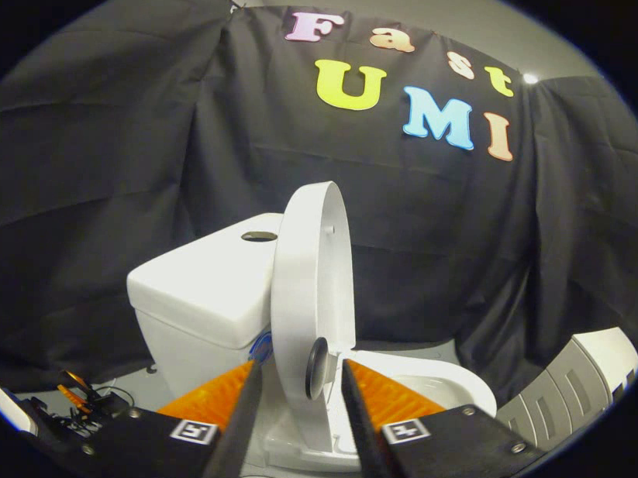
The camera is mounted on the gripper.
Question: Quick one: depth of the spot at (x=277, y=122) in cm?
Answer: 94.9 cm.

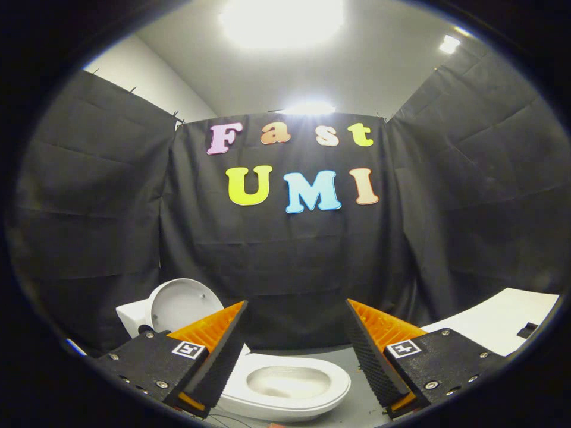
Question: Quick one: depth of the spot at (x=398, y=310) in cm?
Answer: 94.0 cm.

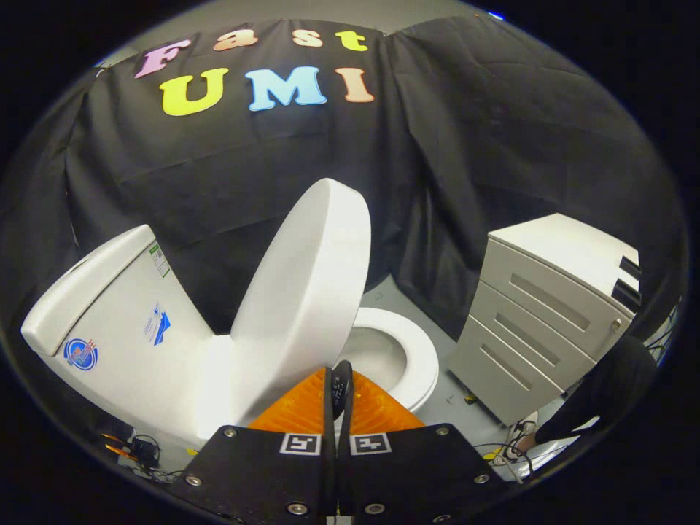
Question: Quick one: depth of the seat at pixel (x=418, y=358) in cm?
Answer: 39.3 cm.

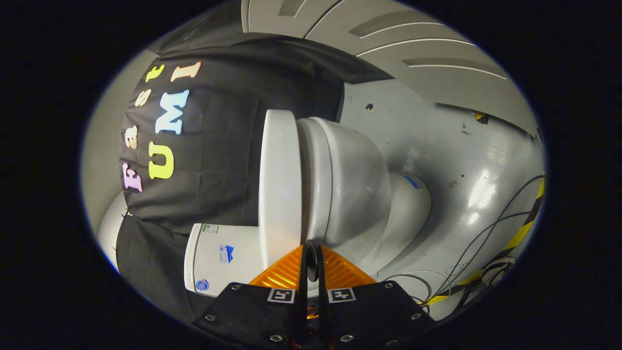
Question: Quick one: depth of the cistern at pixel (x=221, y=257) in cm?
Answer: 35.8 cm.

